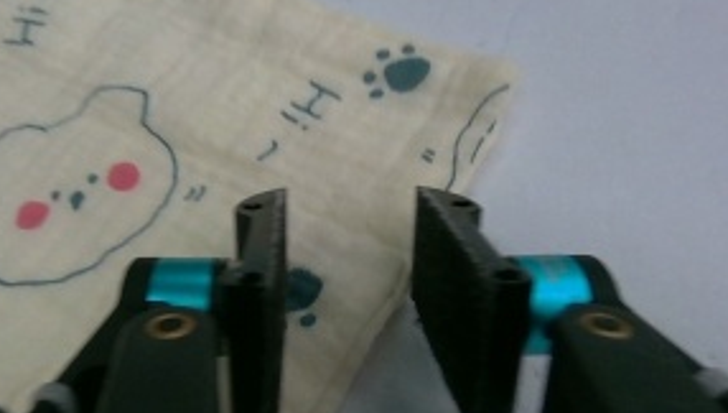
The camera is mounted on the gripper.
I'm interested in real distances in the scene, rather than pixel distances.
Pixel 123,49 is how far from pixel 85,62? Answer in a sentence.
The estimated distance from pixel 123,49 to pixel 85,62 is 0.4 in.
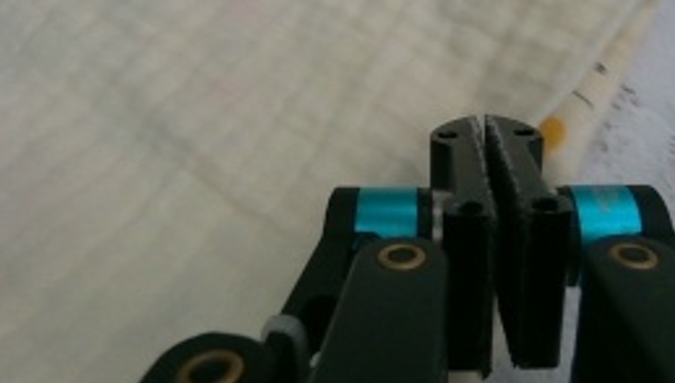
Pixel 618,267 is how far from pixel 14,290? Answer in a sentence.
The estimated distance from pixel 618,267 to pixel 14,290 is 4.4 in.
